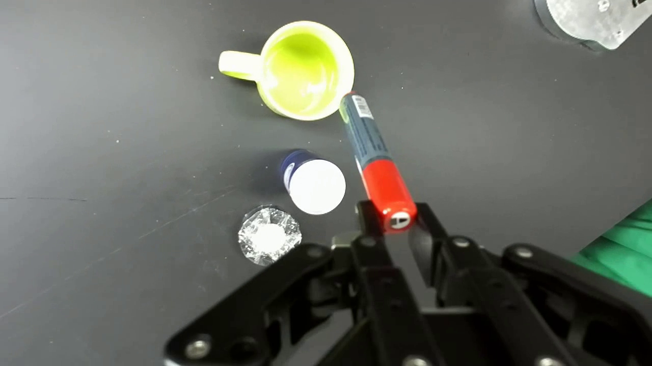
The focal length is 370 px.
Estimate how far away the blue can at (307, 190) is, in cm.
34.3
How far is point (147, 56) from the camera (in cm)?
39.0
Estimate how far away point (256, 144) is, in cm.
43.4
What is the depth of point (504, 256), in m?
0.124
